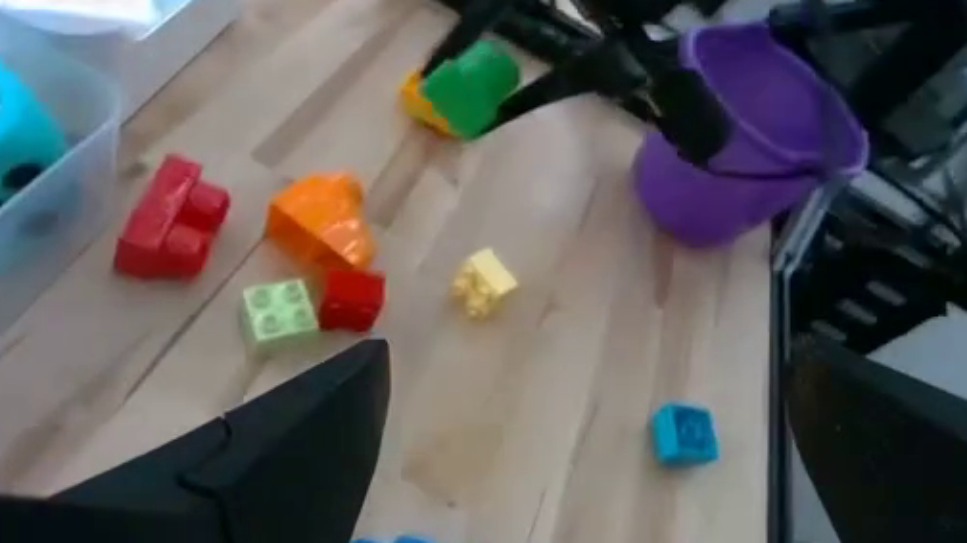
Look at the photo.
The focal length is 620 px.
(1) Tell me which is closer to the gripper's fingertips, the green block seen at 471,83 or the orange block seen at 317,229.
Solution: green block
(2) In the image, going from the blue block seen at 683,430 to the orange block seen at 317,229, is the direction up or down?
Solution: up
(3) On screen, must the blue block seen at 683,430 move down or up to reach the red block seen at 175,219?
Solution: up
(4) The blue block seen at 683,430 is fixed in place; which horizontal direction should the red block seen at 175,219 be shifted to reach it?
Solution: right
